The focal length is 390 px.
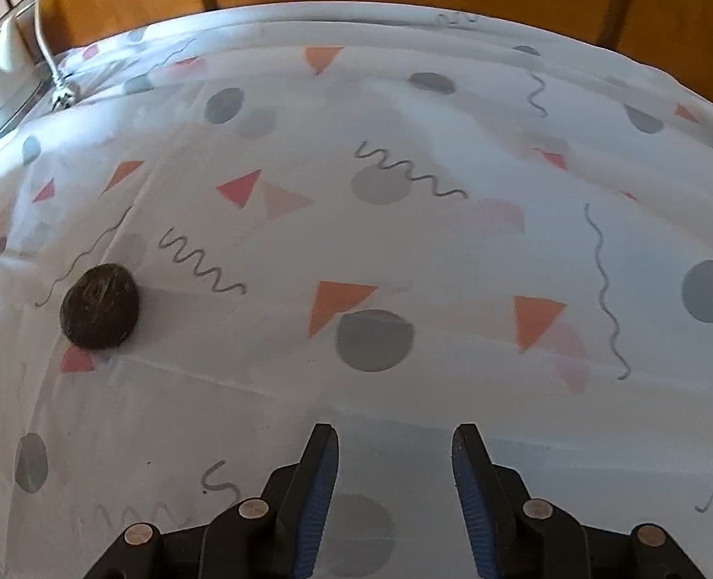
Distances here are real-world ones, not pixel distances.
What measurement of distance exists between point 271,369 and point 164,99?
237 mm

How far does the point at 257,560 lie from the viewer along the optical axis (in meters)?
0.061

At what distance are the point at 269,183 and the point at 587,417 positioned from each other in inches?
7.63

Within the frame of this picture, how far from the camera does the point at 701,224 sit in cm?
17.0

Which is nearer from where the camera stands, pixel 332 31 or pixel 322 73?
pixel 322 73

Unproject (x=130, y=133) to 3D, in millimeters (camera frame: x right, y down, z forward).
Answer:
(-177, -125, 252)

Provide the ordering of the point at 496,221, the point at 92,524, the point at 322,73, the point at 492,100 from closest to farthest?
the point at 92,524, the point at 496,221, the point at 492,100, the point at 322,73

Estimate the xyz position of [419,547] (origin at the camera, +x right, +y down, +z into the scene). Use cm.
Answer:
(2.1, 9.0, 11.5)

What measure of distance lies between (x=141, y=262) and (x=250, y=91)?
0.138m

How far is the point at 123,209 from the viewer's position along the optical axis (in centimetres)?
21.3

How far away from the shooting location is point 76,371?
158mm

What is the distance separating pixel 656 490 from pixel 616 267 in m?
0.105

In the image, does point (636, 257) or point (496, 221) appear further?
point (496, 221)

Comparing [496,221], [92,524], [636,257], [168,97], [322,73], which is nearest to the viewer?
[92,524]

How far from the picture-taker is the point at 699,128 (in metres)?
0.218

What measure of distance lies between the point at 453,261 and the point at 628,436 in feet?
0.362

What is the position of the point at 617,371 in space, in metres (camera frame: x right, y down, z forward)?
(0.112, 0.033, 0.139)

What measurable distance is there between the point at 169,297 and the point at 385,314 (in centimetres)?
10.5

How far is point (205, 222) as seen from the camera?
19.9cm

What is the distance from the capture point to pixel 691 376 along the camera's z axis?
0.428ft

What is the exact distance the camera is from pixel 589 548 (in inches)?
2.09

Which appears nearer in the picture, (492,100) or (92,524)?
(92,524)

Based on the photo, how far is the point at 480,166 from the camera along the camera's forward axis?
0.637 feet
